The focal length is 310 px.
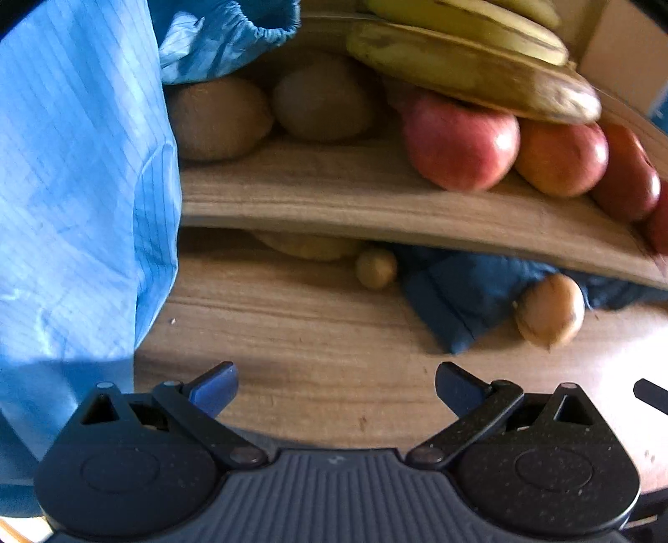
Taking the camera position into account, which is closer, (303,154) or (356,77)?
(356,77)

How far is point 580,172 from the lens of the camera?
12.3 centimetres

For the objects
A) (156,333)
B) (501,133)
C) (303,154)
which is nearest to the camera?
(501,133)

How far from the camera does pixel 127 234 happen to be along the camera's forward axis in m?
0.117

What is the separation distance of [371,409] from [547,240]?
0.143m

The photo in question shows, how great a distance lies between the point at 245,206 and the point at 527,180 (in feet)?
0.541

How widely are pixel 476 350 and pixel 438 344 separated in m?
0.028

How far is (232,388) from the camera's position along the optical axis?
120mm

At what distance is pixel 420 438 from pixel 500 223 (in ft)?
0.434

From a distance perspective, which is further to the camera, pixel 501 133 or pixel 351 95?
pixel 351 95

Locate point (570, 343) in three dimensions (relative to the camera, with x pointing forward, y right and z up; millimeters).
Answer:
(188, 180, -40)

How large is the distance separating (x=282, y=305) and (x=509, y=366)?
0.158 metres

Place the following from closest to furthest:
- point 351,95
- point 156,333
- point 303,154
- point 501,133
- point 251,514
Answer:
point 251,514, point 501,133, point 351,95, point 303,154, point 156,333

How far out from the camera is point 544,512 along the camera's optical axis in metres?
0.036

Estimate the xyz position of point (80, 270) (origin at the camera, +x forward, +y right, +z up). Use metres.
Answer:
(0.115, -0.128, 0.010)

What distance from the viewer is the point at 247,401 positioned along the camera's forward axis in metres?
0.172

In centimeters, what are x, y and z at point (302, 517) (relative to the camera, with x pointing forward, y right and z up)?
(4.3, -0.6, -3.9)

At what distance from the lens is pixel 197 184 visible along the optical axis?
153mm

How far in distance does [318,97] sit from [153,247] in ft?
0.400

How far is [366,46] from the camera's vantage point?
107mm

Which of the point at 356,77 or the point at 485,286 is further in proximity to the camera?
the point at 485,286

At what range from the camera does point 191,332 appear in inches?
7.33

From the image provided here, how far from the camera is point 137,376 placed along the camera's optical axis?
172 millimetres
